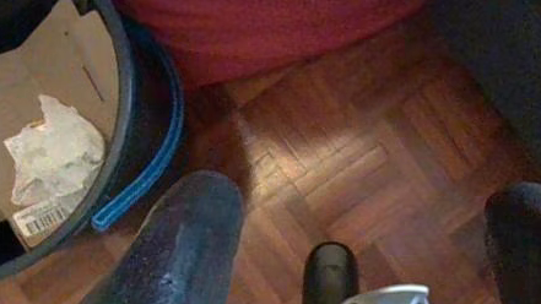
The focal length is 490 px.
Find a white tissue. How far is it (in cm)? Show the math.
Pixel: (58, 152)
Endpoints: (17, 203), (84, 118)
Size in the image = √((84 - 17)² + (203 - 118)²) = 108 px
Real size ≈ 10.7 cm
Distance = focal length × real size / size in the image = 490 × 10.7 / 108 = 48.5 cm
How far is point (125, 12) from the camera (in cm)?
45.6
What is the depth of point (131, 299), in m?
0.062
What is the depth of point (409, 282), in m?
0.641
